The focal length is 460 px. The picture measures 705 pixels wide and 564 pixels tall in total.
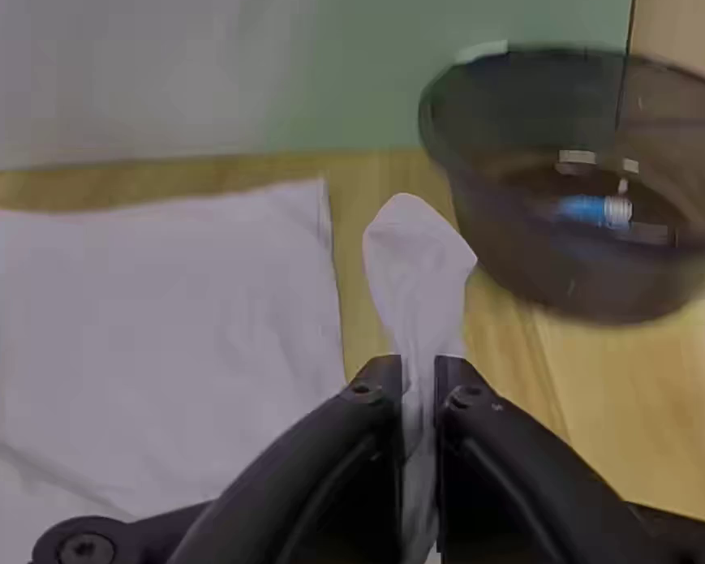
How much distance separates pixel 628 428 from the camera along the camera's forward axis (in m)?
0.293

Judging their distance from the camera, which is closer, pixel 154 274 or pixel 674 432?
pixel 674 432

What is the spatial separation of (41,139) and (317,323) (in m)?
0.657

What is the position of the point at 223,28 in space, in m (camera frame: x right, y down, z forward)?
(-0.180, -0.318, 0.525)

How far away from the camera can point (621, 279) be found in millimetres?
314

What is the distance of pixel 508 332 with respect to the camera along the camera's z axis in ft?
1.225

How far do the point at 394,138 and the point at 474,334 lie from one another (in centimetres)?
34.0

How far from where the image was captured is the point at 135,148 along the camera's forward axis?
0.668 m

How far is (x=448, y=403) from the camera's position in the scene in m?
0.092

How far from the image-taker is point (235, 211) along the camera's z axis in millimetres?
499

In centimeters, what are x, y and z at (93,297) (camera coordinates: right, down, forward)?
(-26.5, 2.8, 43.4)

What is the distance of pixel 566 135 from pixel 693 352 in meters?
0.305

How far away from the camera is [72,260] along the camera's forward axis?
471 millimetres

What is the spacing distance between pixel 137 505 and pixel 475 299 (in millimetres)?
322

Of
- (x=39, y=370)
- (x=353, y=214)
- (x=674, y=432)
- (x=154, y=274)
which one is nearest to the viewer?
(x=674, y=432)

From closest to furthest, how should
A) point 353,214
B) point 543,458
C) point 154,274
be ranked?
point 543,458 < point 154,274 < point 353,214

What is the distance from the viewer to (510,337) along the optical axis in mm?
369

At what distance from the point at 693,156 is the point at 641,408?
308mm

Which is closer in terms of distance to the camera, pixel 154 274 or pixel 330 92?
pixel 154 274

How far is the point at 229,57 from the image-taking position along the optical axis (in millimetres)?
552

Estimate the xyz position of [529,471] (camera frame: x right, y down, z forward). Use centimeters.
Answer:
(2.7, 3.2, 6.9)

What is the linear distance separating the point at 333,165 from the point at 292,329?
269 mm

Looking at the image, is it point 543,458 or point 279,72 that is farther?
point 279,72
